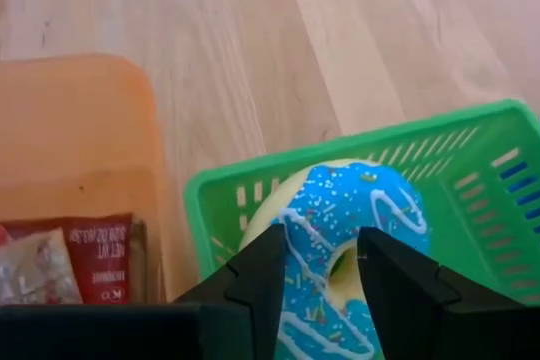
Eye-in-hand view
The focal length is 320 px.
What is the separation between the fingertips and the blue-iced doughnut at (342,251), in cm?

0.9 cm

